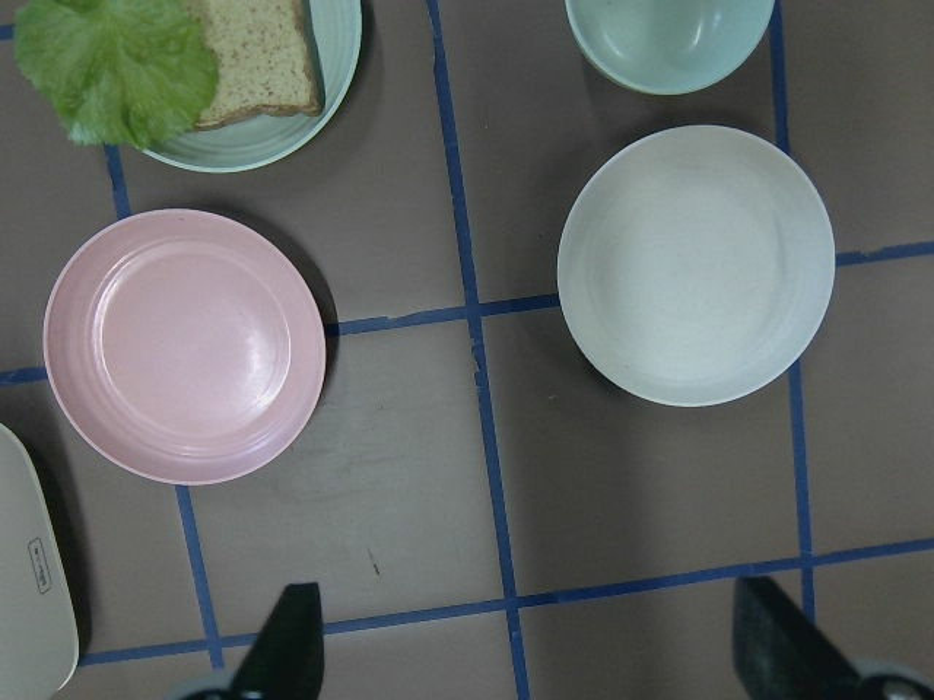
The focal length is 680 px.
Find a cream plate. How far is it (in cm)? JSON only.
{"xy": [696, 261], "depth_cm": 50.0}
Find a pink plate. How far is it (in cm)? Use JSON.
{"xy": [184, 365], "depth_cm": 50.6}
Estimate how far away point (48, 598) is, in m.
0.506
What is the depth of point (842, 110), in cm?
48.7
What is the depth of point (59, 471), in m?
0.517
